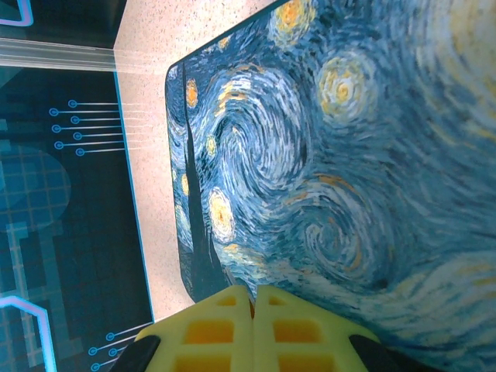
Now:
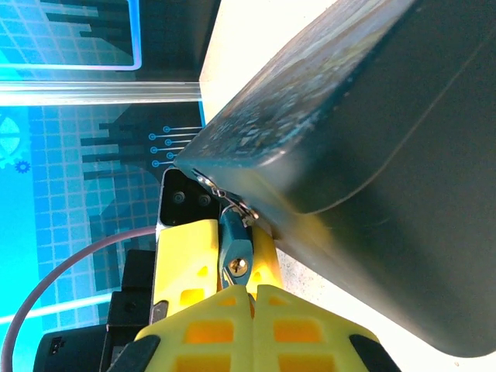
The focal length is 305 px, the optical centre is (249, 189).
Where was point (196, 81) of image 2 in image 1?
[109, 48]
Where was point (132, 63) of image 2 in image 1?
[19, 19]
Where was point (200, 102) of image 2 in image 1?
[115, 73]
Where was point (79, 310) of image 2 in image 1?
out of view
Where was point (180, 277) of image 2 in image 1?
out of view
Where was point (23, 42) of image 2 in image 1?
out of view
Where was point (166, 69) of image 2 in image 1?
[68, 30]
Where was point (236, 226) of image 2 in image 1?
moved
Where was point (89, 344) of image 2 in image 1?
out of view
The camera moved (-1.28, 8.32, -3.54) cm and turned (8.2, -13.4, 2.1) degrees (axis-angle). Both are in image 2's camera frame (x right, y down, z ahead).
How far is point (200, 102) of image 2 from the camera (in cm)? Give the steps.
In image 1: (115, 73)
Lens distortion: small
Corrected for the turn = (115, 73) rotated by (-8.2, 13.4, -2.1) degrees = (194, 130)
Disparity in y = 130 - 102 = 28 px
Pixels from centre = 130 - 189 = -59 px
Depth = (focal length * move down - pixels from centre * move ahead) / disparity = (305 * 8.32 - (-59) * (-3.54)) / 28 = (2537.6 - 208.86) / 28 = 2328.74 / 28 = 83.2 cm
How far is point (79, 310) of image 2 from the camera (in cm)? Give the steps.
In image 1: out of view, so can't triangulate
Depth ~ 67.0 cm
